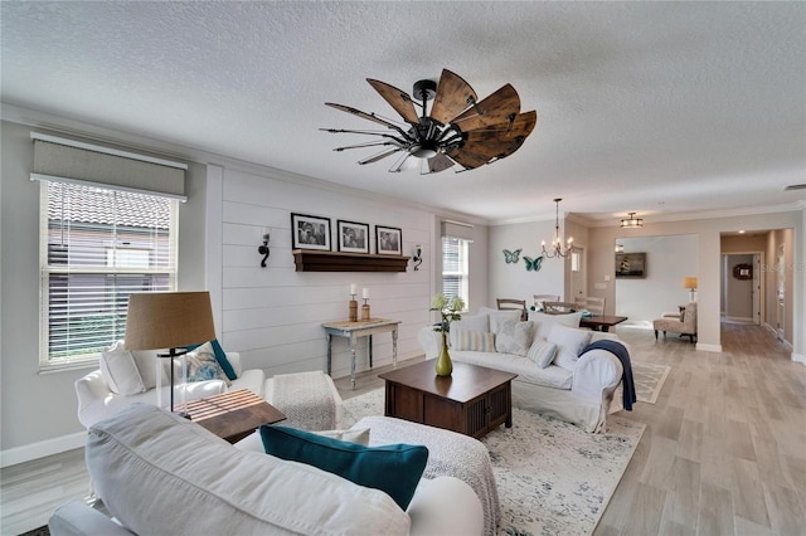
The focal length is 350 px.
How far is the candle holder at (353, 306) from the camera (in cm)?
461.3
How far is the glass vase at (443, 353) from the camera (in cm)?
310.0
